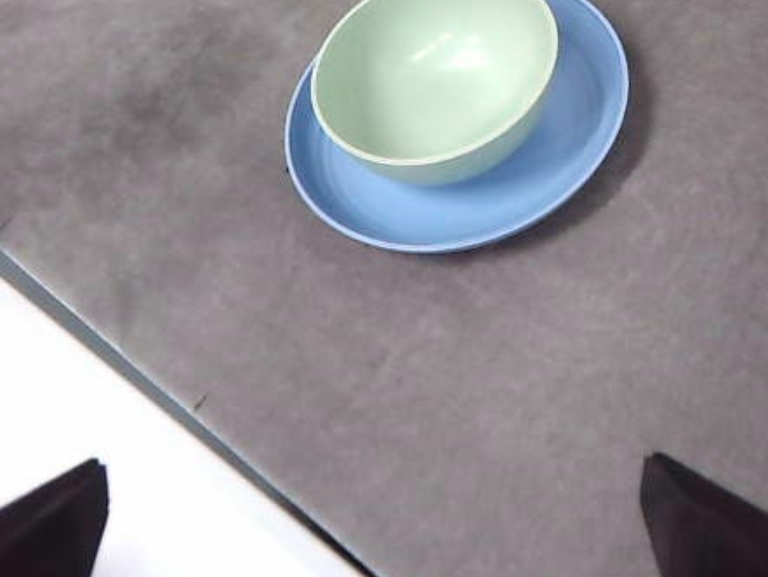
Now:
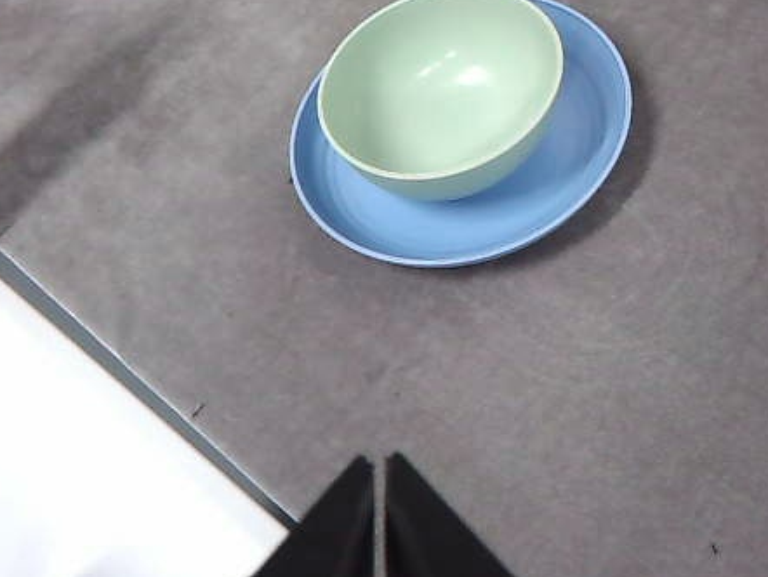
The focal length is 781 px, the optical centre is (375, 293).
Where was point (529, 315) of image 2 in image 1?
[529, 298]
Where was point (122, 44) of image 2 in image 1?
[114, 36]
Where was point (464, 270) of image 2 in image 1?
[464, 254]
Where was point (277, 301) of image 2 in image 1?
[276, 291]
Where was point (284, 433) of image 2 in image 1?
[287, 423]
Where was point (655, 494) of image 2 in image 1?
hidden
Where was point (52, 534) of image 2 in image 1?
hidden
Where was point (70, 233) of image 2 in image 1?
[67, 228]
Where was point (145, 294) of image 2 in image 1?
[144, 287]
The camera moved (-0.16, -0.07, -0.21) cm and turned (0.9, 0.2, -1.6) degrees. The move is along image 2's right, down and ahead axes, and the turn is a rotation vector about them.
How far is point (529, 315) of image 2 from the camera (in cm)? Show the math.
In image 1: (529, 298)
Lens distortion: small
Without the rotation = (529, 298) rotated by (-0.9, -0.2, 1.6) degrees = (526, 315)
Disparity in x = 526 − 529 = -3 px, too small to triangulate
Depth ≈ 40.8 cm
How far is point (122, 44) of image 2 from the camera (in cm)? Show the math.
In image 1: (114, 36)
Lens distortion: small
Without the rotation = (114, 36) rotated by (-0.9, -0.2, 1.6) degrees = (119, 42)
Disparity in x = 119 − 122 = -3 px, too small to triangulate
Depth ≈ 61.0 cm
